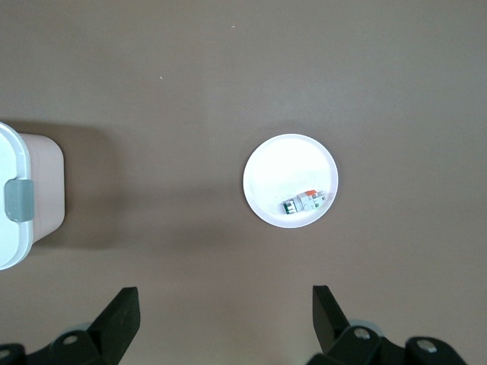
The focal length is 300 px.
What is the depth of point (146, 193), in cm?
59.7
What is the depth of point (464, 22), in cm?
54.4
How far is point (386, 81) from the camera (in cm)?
56.0
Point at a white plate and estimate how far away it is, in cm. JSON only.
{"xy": [290, 165], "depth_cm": 58.2}
